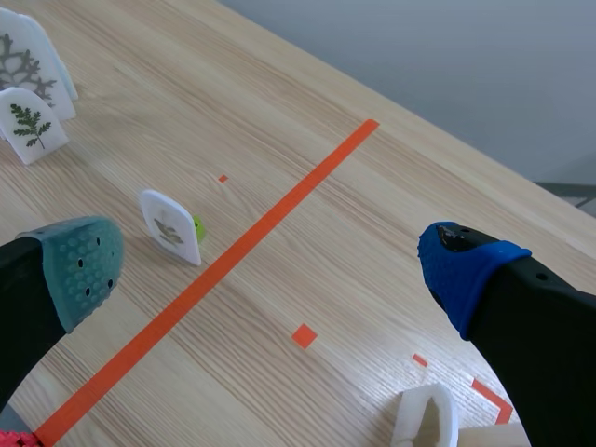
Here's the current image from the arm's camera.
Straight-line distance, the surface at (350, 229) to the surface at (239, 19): 459 mm.
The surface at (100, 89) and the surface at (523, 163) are 1412 mm apart.
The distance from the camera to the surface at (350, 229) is 441 mm.
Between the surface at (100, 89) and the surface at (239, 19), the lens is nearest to the surface at (100, 89).
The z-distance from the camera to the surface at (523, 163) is 1367 mm.
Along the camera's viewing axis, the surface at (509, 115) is 1169 mm out.
